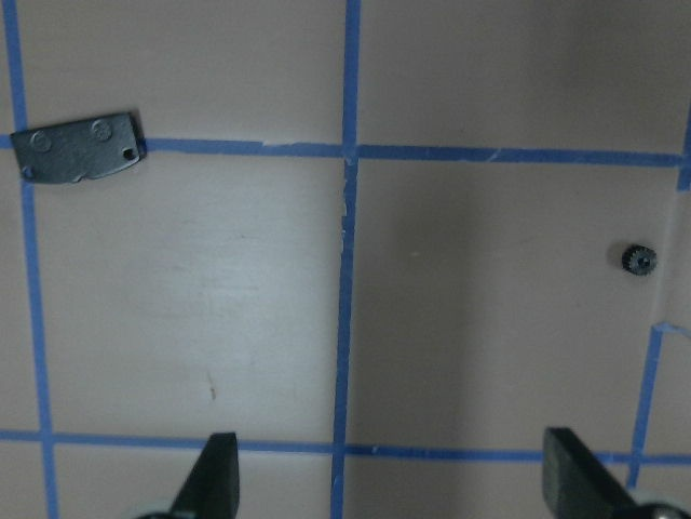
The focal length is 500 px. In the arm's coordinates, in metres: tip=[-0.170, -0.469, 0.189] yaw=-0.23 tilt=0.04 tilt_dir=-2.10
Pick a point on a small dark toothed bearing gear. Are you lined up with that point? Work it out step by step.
Small dark toothed bearing gear: pixel (639, 260)
Where the gripper would land: (370, 291)
Error right in the image ≈ 0.201 m
Error up in the image ≈ 0.021 m
Image right, in the arm's axes = (cos(yaw), sin(yaw)) = (cos(-0.23), sin(-0.23)) = (0.974, -0.228)
Image up, in the arm's axes = (-sin(yaw), cos(yaw)) = (0.228, 0.974)
Move = error right × image right + error up × image up = 0.201 × (0.974, -0.228) + 0.021 × (0.228, 0.974) = (0.201, -0.025) m
Goal = tip + move = (-0.170, -0.469) + (0.201, -0.025) = (0.031, -0.494) m
Distance to move = √(0.201² + (-0.025)²) = 0.203 m
Lined up (within 0.02 m)? 0.203 ≥ 0.02, so no
